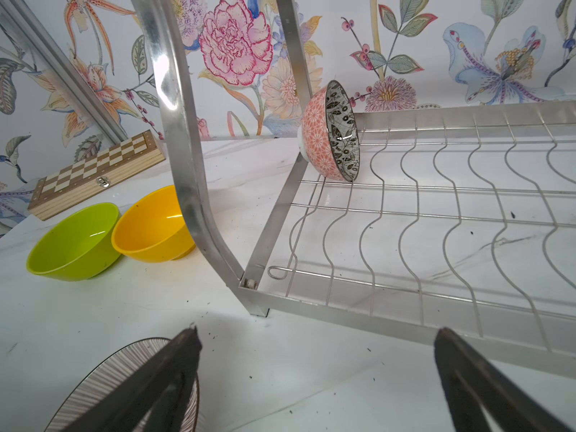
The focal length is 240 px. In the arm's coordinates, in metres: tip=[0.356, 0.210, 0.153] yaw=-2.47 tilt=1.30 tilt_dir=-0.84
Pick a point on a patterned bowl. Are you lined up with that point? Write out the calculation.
Patterned bowl: pixel (319, 138)
Where the gripper would land, going straight down: (346, 413)
Error right in the image ≈ 0.004 m
Error up in the image ≈ 0.204 m
Image right, in the arm's axes = (cos(yaw), sin(yaw)) = (cos(-2.47), sin(-2.47)) = (-0.783, -0.622)
Image up, in the arm's axes = (-sin(yaw), cos(yaw)) = (0.622, -0.783)
Move = error right × image right + error up × image up = 0.004 × (-0.783, -0.622) + 0.204 × (0.622, -0.783) = (0.124, -0.162) m
New position = tip + move = (0.356, 0.210) + (0.124, -0.162) = (0.480, 0.048) m
Distance to move = √(0.124² + (-0.162)²) = 0.204 m
Lined up (within 0.02 m)? 0.204 ≥ 0.02, so no
